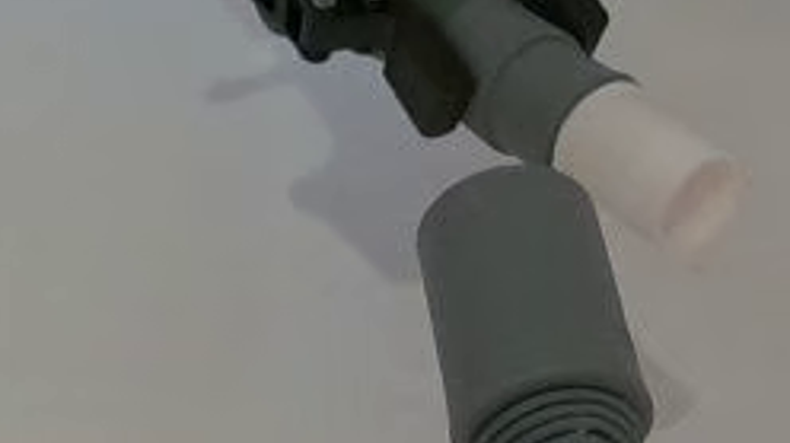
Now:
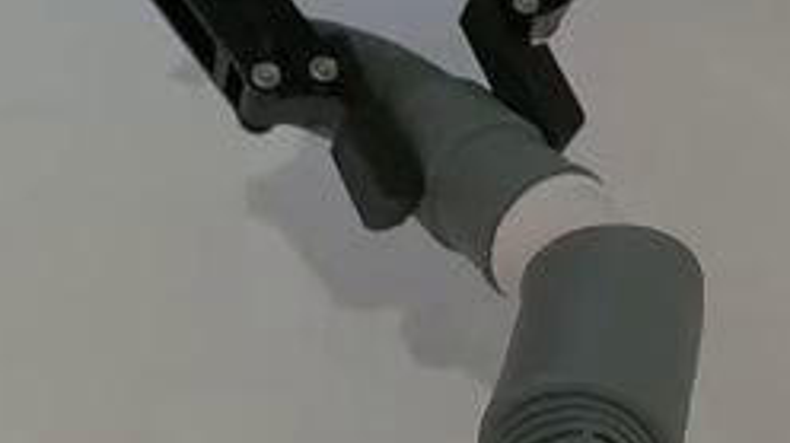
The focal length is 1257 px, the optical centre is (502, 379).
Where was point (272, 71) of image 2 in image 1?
moved
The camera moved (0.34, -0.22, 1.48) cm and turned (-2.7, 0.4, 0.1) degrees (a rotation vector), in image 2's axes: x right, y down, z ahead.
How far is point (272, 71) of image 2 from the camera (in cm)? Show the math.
Match in image 1: it moved, so can't triangulate
Depth ≈ 21.5 cm
